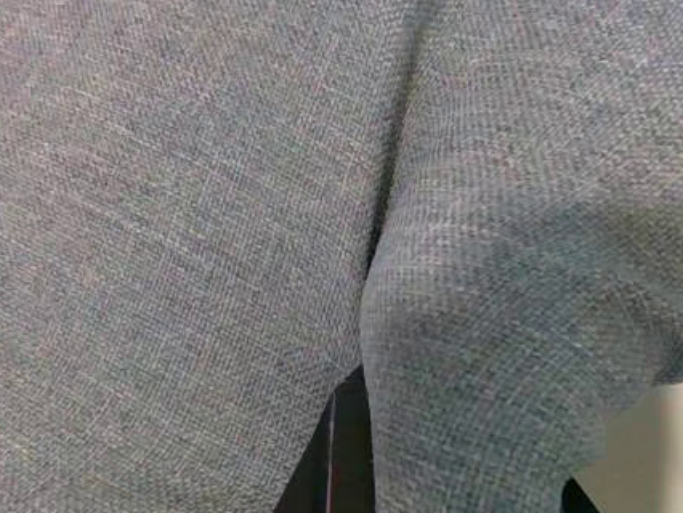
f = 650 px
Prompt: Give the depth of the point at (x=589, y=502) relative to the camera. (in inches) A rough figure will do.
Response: It's 3 inches away.

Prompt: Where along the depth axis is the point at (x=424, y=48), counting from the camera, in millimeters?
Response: Roughly 100 millimeters.

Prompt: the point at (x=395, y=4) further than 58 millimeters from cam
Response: yes

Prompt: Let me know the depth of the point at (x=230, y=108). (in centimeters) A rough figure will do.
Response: The point at (x=230, y=108) sits about 11 centimeters away.

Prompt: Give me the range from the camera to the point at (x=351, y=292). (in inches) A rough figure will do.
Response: I'd say 4 inches.

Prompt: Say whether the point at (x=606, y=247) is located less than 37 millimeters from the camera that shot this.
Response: no

